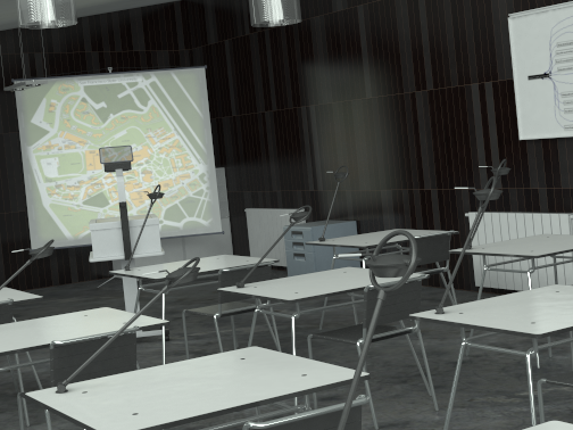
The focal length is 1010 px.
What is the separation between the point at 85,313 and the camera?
16.1 ft

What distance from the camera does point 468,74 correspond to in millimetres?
8417

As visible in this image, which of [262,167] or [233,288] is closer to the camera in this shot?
[233,288]

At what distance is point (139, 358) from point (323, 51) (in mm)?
4250

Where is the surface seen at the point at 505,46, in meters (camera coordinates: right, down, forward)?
(1.74, -1.35, 8.06)

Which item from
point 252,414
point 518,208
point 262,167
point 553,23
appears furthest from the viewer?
point 262,167

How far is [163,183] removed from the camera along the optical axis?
10.6 metres

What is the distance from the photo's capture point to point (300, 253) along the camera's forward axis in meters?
9.77

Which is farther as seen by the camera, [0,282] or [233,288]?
[0,282]

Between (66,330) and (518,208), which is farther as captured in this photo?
(518,208)

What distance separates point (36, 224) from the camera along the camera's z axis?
10430 millimetres

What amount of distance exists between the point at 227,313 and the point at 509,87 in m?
3.32

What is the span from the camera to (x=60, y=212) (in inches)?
412

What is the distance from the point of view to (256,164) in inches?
444

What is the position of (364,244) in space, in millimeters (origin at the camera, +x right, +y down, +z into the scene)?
(541, 200, 7079)

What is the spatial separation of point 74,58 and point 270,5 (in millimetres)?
5119

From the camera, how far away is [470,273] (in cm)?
872

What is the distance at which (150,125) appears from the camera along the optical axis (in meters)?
10.6

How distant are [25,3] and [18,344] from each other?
8.31ft

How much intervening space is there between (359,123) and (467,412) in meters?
4.96

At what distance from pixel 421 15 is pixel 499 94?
1144 millimetres

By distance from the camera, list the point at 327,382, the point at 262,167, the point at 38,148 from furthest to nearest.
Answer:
1. the point at 262,167
2. the point at 38,148
3. the point at 327,382

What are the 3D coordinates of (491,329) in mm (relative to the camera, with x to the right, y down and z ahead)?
(762, 423, 3810)
